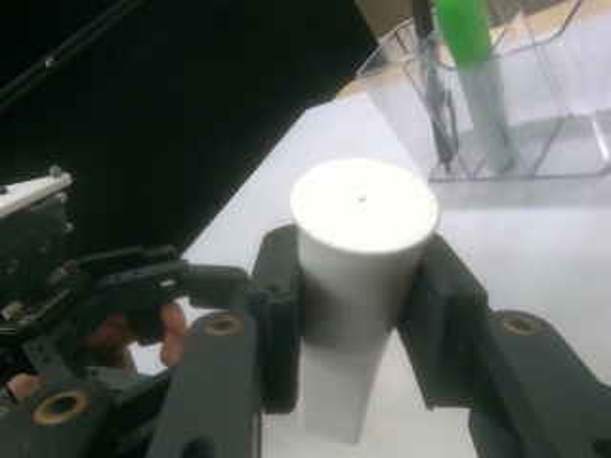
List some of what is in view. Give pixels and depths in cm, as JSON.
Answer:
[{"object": "organizer", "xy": [579, 105], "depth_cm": 19.8}]

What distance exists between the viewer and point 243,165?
1324 millimetres

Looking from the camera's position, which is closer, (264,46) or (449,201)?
(449,201)

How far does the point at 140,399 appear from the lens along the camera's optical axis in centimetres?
6.2

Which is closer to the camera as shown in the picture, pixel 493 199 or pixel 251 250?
pixel 493 199

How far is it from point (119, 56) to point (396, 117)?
3.718 feet

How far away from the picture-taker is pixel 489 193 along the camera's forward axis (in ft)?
0.88

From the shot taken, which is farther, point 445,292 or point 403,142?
point 403,142

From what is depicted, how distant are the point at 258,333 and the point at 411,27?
282 mm

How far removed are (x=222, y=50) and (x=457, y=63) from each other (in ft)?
4.06

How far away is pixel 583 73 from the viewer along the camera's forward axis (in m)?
0.19

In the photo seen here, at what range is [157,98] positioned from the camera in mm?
1204

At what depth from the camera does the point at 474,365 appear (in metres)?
0.07

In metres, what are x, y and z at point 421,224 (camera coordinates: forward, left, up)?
(0.076, -0.021, 0.001)

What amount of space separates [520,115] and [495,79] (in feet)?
0.09

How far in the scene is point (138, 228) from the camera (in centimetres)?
116.4

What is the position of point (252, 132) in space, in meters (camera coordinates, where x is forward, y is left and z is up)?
(1.348, 0.169, 0.312)

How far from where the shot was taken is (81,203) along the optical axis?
3.584 feet
